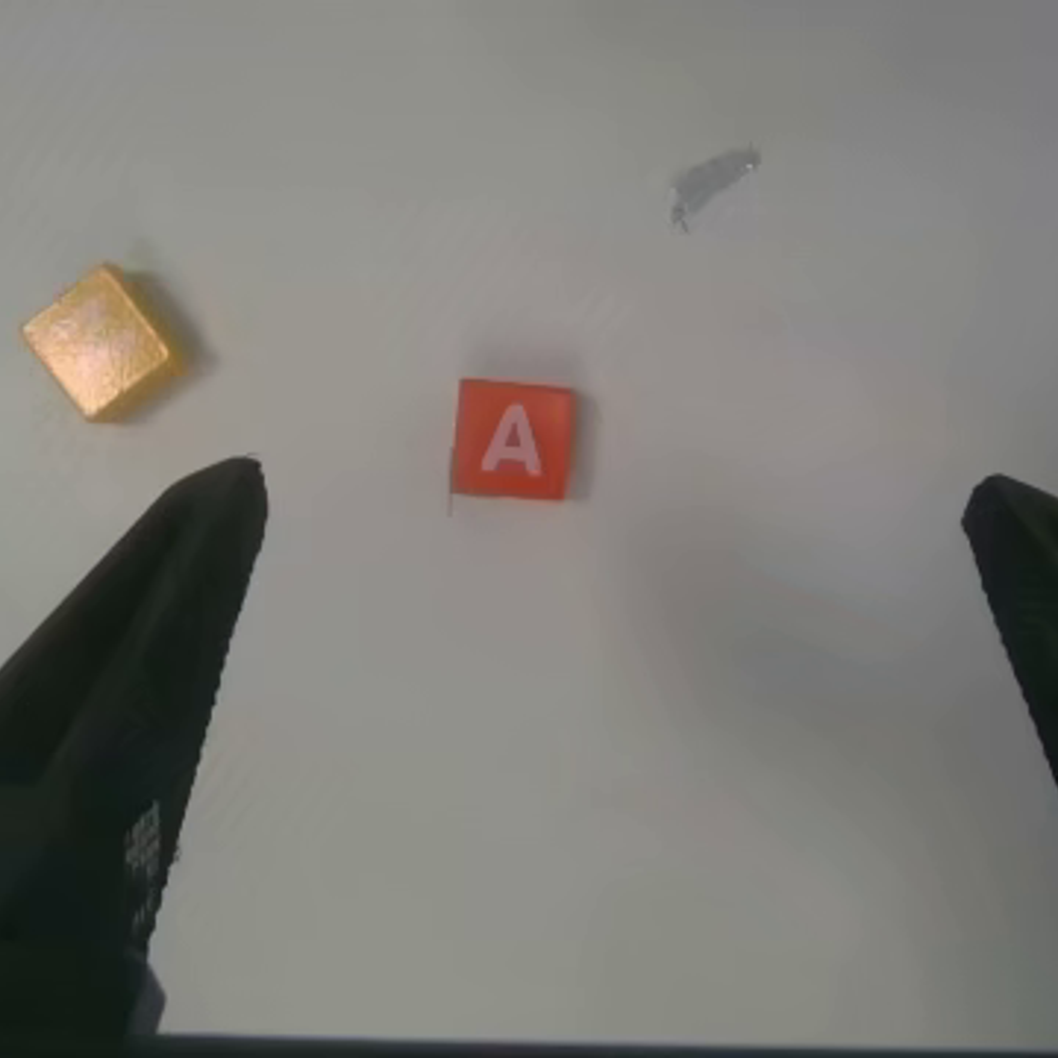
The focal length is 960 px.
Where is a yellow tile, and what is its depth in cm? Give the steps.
Pixel: (92, 336)
Opposite edges: (64, 294), (139, 399)
Span in pixels = sqrt((139 - 64)**2 + (399 - 294)**2) = 129 px
Real span ~ 3.2 cm
Depth = focal length * real span / span in pixels = 960 * 3.2 / 129 = 23.8 cm
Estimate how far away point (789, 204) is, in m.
0.260
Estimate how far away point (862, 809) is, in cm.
27.3
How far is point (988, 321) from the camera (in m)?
0.264
